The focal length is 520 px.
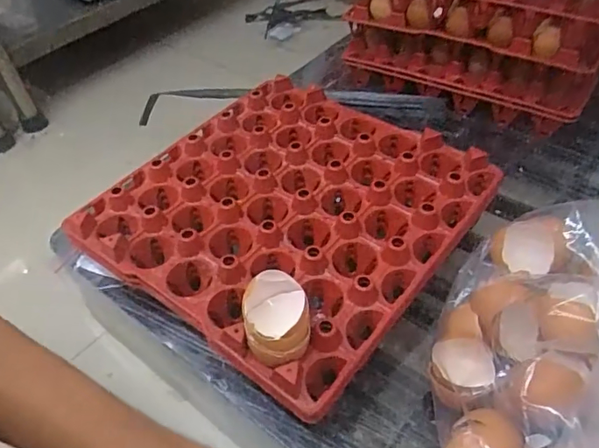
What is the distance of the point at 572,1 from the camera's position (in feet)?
1.56

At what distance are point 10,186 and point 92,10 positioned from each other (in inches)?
13.31

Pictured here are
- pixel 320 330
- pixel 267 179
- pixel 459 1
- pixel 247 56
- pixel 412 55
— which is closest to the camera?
pixel 320 330

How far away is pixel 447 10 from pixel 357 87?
15.3cm

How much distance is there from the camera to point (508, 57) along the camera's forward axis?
0.54 meters

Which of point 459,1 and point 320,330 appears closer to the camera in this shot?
point 320,330

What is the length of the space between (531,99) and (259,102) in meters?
0.29

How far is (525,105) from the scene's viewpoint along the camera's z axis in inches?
22.30

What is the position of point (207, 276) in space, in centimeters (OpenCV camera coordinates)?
(-7.5, 4.3, 42.4)

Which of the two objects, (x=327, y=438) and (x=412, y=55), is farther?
(x=412, y=55)

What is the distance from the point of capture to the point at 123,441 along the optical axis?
0.24 m

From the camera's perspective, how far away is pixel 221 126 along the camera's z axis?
0.54 m

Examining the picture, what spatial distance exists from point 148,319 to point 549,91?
462 mm

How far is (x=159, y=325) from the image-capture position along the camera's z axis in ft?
1.45

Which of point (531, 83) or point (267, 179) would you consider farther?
point (531, 83)

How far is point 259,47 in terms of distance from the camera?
104.2 cm

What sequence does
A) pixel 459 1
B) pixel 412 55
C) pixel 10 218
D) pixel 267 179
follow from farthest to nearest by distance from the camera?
1. pixel 10 218
2. pixel 412 55
3. pixel 459 1
4. pixel 267 179

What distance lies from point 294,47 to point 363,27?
1.409 ft

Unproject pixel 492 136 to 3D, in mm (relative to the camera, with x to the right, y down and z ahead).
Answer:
(225, -102, 605)

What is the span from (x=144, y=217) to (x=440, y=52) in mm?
375

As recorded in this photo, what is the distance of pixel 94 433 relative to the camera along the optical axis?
0.24m

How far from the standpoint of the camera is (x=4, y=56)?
33.72 inches

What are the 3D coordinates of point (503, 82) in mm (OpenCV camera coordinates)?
(224, -155, 567)
